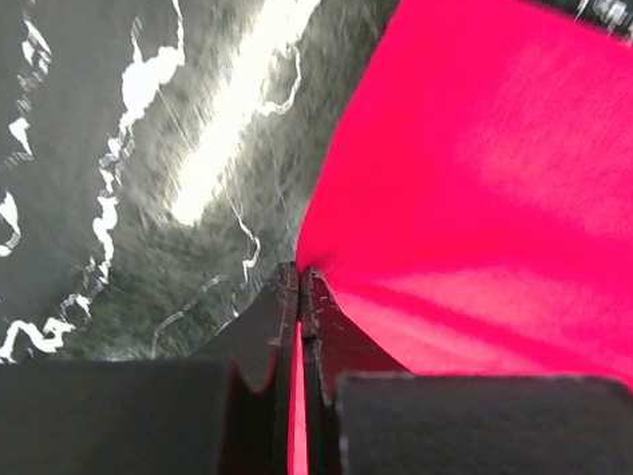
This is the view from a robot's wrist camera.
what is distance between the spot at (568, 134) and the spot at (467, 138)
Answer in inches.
1.0 in or so.
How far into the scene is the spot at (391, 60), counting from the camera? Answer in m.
The camera is 0.138 m from the spot at (391, 60).
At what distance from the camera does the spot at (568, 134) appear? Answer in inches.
It's 5.3 in away.
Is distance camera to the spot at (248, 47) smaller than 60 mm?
no
